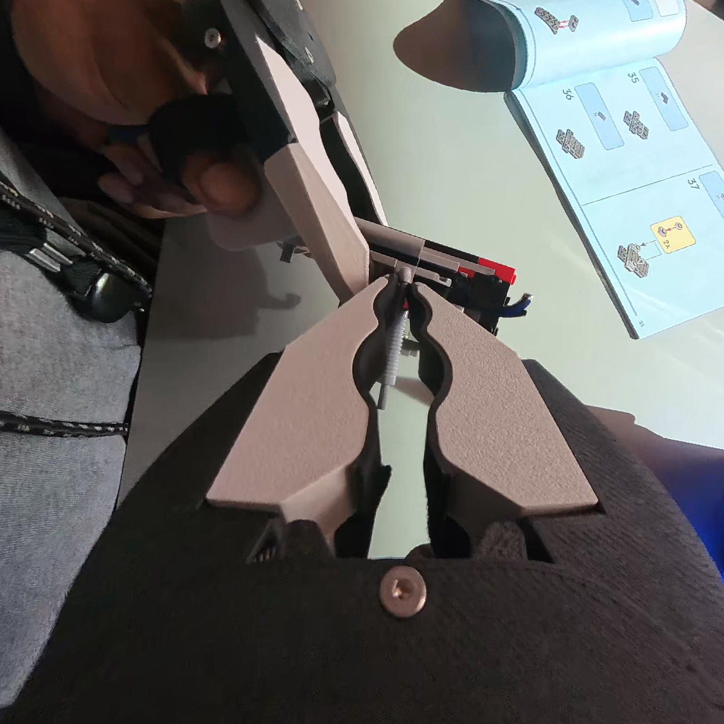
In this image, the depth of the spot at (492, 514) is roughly 2.7 inches.
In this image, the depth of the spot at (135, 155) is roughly 6.8 inches.
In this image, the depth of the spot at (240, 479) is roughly 2.9 inches.
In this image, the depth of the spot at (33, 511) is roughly 6.7 inches.
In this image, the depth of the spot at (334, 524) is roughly 3.1 inches.
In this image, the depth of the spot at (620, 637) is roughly 1.9 inches.
